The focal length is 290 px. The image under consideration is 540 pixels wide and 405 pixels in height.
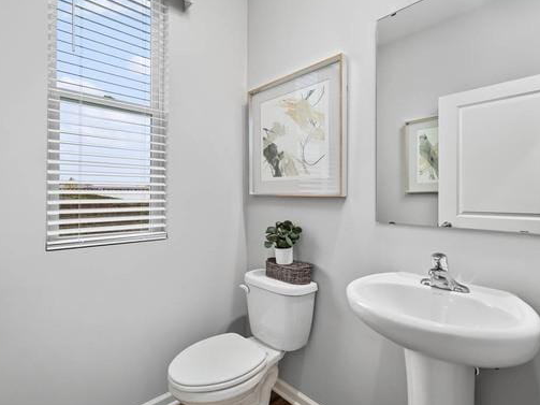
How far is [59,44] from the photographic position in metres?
1.20

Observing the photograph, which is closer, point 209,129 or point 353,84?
point 353,84

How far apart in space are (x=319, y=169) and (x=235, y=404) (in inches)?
44.4

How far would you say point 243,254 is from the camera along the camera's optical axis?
1937 mm

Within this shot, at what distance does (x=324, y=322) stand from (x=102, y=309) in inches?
43.0

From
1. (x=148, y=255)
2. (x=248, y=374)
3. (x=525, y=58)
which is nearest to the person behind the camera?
(x=525, y=58)

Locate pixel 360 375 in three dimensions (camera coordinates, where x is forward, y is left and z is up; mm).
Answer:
(1403, -405, -791)

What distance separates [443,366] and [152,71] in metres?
1.78

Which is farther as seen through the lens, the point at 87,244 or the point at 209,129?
the point at 209,129

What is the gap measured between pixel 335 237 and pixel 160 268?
93cm

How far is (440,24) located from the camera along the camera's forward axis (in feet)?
3.84

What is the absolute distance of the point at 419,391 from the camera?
3.41ft

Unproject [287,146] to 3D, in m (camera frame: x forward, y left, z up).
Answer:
(1.66, -0.09, 0.31)

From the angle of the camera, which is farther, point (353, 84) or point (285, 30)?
point (285, 30)

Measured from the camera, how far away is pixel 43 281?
1157mm

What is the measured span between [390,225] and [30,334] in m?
1.57

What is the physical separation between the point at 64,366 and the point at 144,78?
1430mm

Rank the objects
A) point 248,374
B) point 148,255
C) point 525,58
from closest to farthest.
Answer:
1. point 525,58
2. point 248,374
3. point 148,255

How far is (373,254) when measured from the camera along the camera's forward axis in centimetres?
136

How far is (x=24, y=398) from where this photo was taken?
1.12 m

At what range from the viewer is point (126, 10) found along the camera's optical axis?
1410 millimetres

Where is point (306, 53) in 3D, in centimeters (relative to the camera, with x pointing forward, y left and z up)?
(159, -19, 80)

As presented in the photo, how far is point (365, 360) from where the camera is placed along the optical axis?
1383mm
